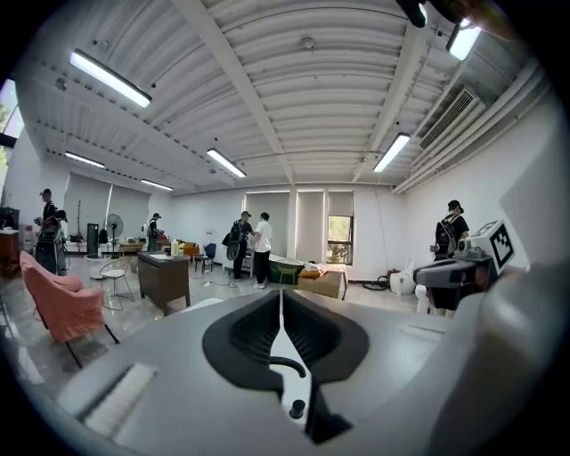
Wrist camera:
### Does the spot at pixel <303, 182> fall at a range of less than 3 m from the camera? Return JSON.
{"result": false}

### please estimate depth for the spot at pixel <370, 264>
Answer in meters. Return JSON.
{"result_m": 3.29}

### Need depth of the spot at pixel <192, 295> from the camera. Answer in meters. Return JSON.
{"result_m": 2.01}

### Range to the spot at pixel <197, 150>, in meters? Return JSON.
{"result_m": 2.47}

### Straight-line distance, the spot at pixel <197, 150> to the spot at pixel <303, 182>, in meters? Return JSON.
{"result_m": 2.84}

